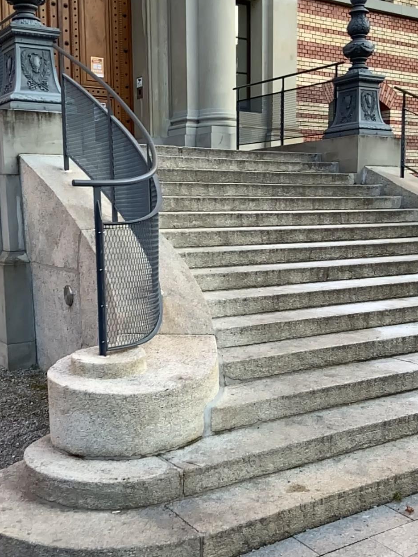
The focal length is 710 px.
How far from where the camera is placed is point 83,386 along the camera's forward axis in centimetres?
338

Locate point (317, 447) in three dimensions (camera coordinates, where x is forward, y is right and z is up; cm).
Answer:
(375, 58, -90)

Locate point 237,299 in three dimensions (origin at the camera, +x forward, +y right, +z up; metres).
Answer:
(4.97, 0.20, -0.15)

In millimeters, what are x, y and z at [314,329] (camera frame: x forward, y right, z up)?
(4872, 725, -354)

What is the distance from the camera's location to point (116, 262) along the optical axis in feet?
12.4

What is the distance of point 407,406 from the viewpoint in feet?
13.9

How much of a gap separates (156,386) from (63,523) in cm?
79

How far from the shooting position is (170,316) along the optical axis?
4372 millimetres

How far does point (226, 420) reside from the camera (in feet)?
12.5

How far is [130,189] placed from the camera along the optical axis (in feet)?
12.6

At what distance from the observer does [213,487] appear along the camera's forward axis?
11.0ft

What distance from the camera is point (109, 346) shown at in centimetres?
391

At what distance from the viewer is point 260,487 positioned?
3.37 metres
